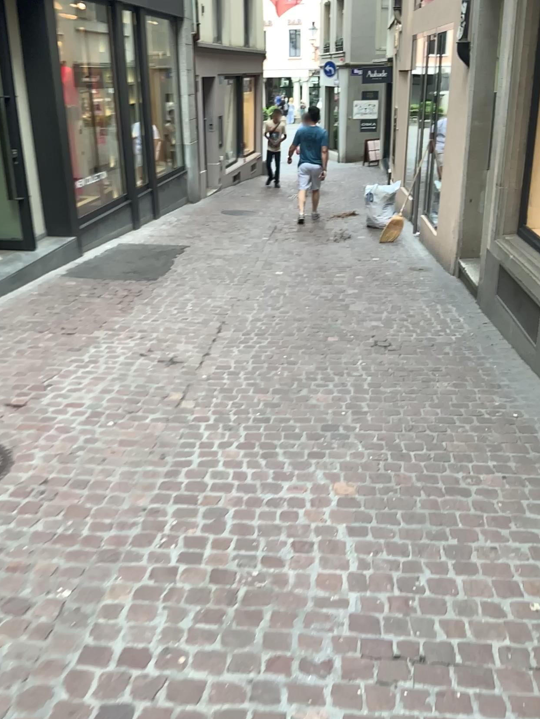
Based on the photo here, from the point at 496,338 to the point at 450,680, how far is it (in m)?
3.26

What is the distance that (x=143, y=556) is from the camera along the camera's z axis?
8.56ft

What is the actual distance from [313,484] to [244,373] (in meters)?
1.48

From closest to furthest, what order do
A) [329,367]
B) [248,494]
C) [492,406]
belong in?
[248,494], [492,406], [329,367]

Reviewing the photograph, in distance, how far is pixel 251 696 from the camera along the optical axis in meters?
1.97

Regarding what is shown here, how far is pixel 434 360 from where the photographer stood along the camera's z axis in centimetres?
455

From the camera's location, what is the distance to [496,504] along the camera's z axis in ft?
9.47

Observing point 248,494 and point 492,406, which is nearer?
point 248,494

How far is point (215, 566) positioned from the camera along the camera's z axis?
100 inches

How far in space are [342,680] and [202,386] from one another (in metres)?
2.44

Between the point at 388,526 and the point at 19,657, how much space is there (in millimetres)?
1393

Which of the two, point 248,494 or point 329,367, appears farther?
point 329,367

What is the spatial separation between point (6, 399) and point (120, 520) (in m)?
1.53

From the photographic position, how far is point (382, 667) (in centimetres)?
207

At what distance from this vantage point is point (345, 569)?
251 centimetres

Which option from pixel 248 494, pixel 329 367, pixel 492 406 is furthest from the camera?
pixel 329 367

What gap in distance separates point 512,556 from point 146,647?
1326 mm

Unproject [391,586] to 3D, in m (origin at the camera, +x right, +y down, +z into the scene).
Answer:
(0.42, 0.77, 2.42)

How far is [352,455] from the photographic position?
3355 mm

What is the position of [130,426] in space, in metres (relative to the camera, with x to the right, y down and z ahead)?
(-0.74, 0.36, 3.73)

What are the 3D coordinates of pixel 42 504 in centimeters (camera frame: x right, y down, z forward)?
(-96, 61, 296)

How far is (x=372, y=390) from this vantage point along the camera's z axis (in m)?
4.13
